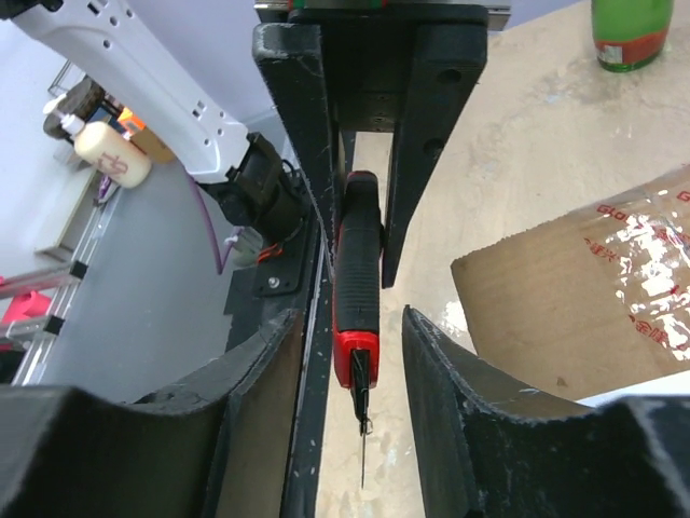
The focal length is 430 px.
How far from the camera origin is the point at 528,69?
51.4 centimetres

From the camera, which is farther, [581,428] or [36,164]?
[36,164]

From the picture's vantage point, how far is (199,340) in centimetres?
55.4

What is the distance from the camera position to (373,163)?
56.4 centimetres

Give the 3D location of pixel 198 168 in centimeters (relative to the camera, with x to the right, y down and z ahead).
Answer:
(-15.7, -9.8, 43.0)

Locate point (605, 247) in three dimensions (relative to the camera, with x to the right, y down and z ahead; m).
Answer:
(0.110, -0.008, 0.184)

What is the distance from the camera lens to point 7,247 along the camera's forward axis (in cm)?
209.3

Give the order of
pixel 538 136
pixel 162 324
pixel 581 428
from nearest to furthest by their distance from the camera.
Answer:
pixel 581 428, pixel 538 136, pixel 162 324

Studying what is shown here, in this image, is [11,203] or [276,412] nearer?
[276,412]

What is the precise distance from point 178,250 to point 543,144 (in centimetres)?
54.4

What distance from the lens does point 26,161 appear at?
7.284ft

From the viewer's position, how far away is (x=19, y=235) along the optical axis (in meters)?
2.149

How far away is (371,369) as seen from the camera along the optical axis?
130 mm

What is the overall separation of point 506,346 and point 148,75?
35.1cm

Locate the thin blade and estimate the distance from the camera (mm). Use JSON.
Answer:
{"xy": [363, 442], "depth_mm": 382}

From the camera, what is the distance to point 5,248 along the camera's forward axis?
208.8 centimetres

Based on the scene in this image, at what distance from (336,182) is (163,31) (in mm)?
644

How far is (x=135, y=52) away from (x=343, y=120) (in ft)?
0.809
